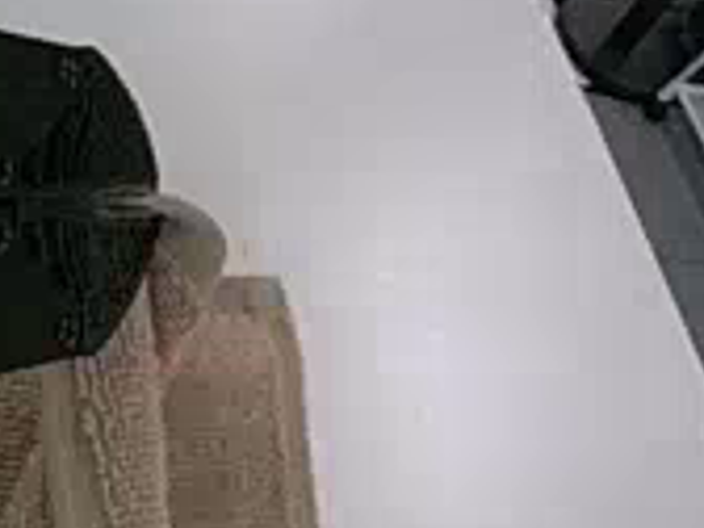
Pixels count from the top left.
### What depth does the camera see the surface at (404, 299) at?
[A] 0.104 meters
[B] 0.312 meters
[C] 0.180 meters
B

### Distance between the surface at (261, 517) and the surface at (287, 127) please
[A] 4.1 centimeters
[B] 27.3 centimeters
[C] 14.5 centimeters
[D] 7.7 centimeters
C

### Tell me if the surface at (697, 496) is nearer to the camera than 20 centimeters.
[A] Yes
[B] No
B

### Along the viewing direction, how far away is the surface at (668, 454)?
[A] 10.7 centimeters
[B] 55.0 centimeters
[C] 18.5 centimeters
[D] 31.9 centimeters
D

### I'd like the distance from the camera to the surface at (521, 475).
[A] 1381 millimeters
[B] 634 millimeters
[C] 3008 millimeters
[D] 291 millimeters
D

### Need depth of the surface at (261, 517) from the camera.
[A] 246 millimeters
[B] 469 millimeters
A

